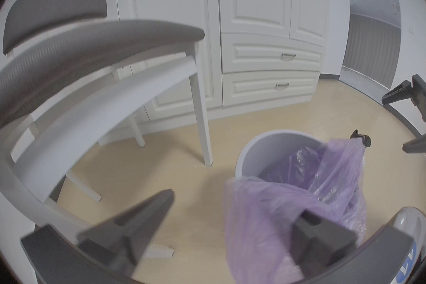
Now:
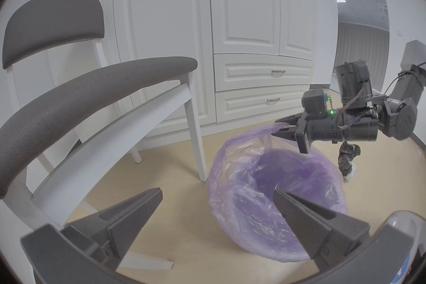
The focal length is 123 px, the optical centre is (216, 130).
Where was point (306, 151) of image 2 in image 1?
moved
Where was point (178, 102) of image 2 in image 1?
[183, 74]
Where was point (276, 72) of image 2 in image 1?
[286, 55]
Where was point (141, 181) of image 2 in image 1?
[144, 165]
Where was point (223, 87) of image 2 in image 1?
[231, 69]
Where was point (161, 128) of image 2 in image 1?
[165, 110]
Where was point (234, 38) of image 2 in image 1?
[243, 17]
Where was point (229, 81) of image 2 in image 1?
[237, 63]
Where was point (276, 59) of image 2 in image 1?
[287, 42]
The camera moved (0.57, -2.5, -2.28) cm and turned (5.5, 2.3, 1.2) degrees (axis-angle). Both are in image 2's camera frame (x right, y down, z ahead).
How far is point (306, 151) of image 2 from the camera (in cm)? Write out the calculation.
Match in image 1: it moved, so can't triangulate
Estimated depth: about 18.7 cm
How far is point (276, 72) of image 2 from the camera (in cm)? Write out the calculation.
Match in image 1: (286, 55)
Lens distortion: too large to triangulate
Estimated depth: about 63.9 cm
